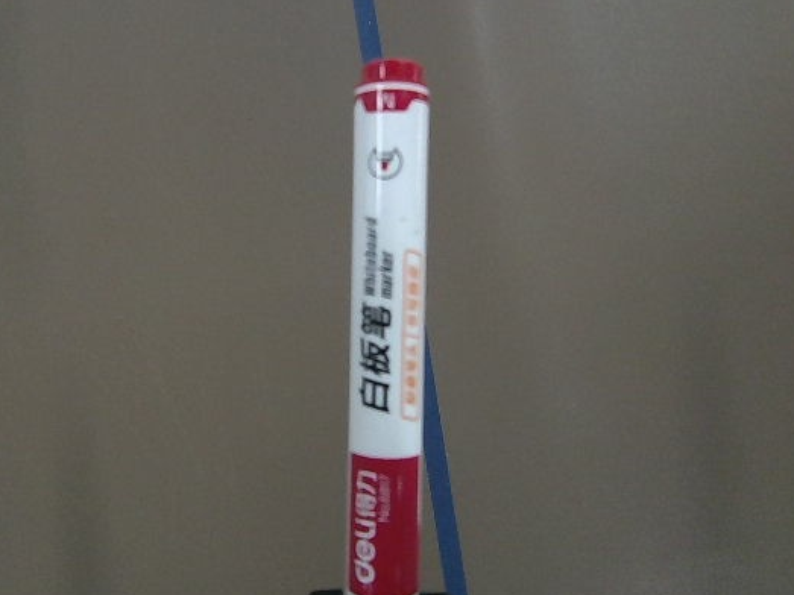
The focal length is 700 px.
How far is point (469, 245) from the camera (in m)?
0.325
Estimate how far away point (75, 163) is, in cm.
32.8
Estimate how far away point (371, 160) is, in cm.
11.6
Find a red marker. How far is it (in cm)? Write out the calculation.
Position in the image: (392, 111)
Endpoints: (351, 337), (423, 338)
Span in the image = √((423 - 351)² + (338 - 337)²) = 72 px
Actual span ≈ 1.2 cm
Depth = focal length × actual span / span in the image = 700 × 1.2 / 72 = 11.7 cm
